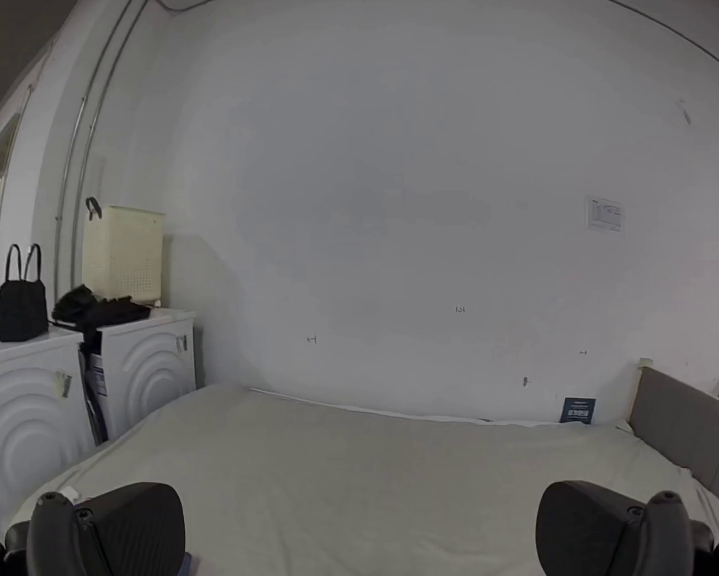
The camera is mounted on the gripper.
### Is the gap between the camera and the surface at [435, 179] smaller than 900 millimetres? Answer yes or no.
no

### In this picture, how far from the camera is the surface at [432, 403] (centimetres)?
approx. 128.4 centimetres

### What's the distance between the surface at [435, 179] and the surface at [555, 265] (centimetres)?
approx. 63.6 centimetres

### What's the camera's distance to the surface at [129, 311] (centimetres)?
approx. 105.2 centimetres

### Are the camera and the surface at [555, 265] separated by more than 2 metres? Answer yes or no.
no

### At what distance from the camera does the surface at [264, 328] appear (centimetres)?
approx. 144.7 centimetres

